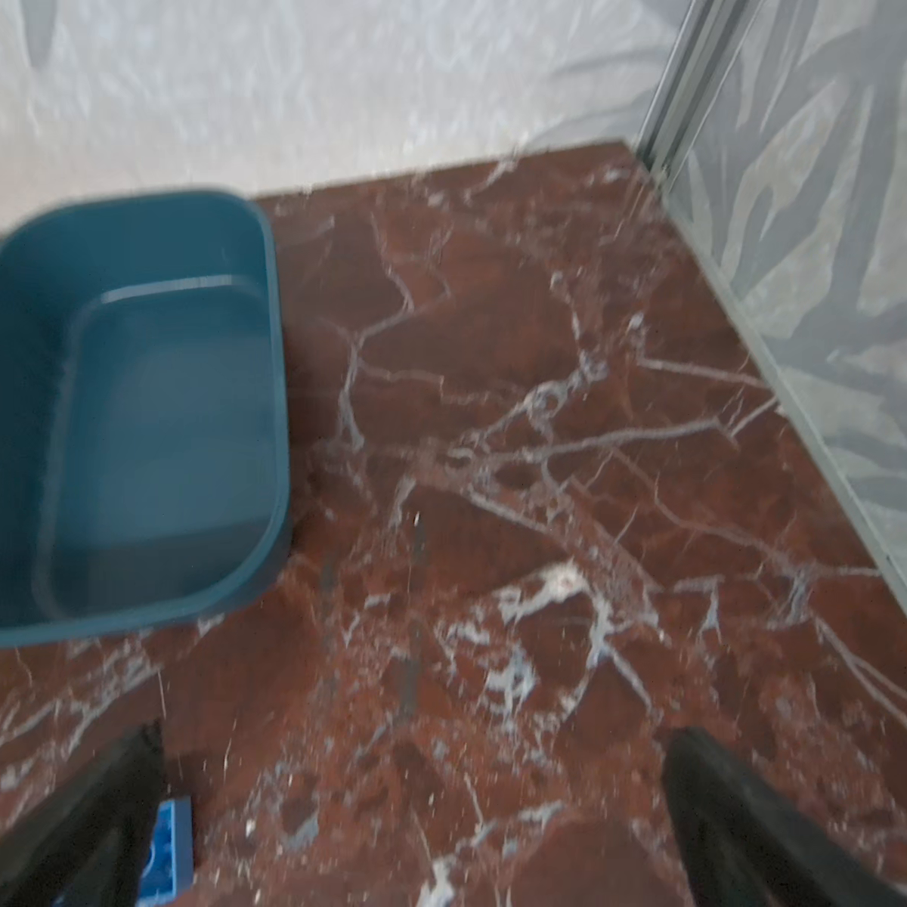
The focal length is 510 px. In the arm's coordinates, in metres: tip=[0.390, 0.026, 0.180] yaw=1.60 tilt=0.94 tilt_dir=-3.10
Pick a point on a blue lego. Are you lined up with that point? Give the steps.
Blue lego: pixel (171, 852)
Where the gripper would land, going straight down: (410, 742)
Gap right in the picture ≈ -0.103 m
Gap up in the picture ≈ -0.038 m
Picture right, in the arm's axes = (cos(yaw), sin(yaw)) = (cos(1.60), sin(1.60)) = (-0.029, 1.000)
Picture up, in the arm's axes = (-sin(yaw), cos(yaw)) = (-1.000, -0.029)
Move = gap right × picture right + gap up × picture up = -0.103 × (-0.029, 1.000) + (-0.038) × (-1.000, -0.029) = (0.041, -0.102) m
Goal = tip + move = (0.390, 0.026) + (0.041, -0.102) = (0.431, -0.076) m
Distance to move = √(0.041² + (-0.102)²) = 0.110 m
Lined up (within 0.02 m)? 0.110 ≥ 0.02, so no
